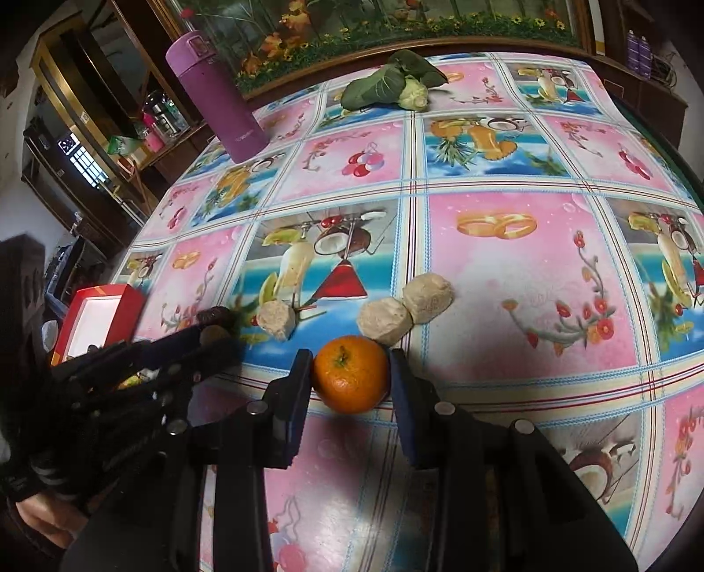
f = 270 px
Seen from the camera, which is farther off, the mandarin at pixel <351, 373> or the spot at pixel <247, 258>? The spot at pixel <247, 258>
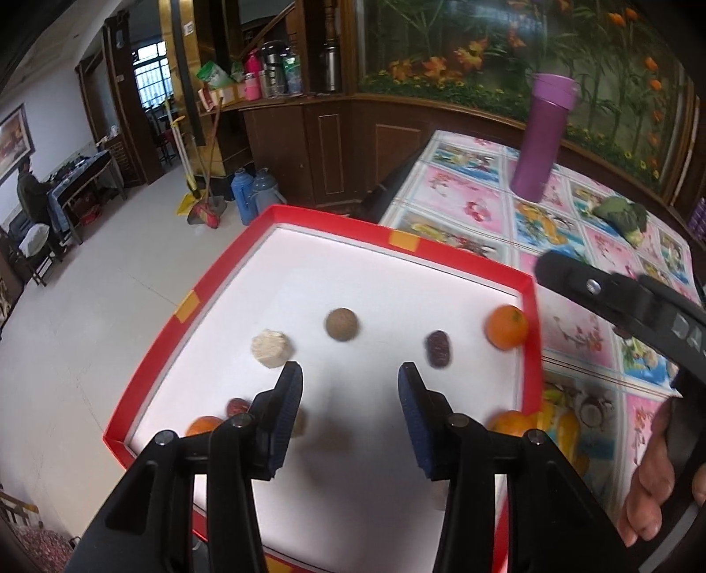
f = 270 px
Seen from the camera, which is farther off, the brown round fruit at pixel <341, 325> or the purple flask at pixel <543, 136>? The purple flask
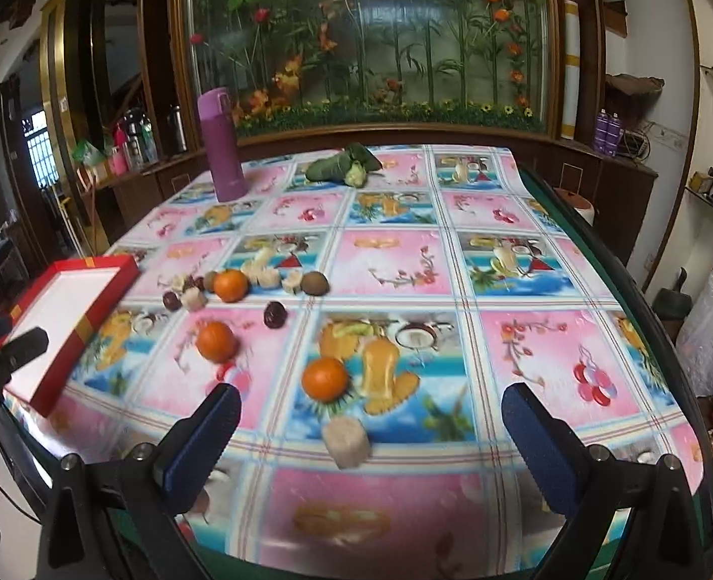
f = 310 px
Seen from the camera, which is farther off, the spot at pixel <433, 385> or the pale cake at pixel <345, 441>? The spot at pixel <433, 385>
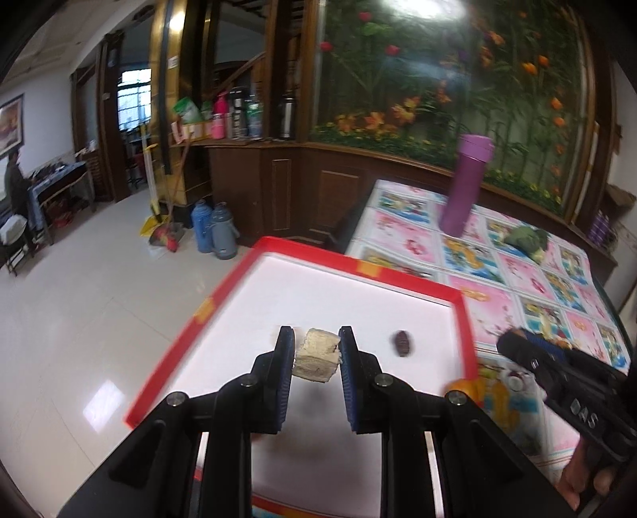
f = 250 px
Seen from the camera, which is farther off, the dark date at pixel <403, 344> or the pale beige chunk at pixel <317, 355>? The dark date
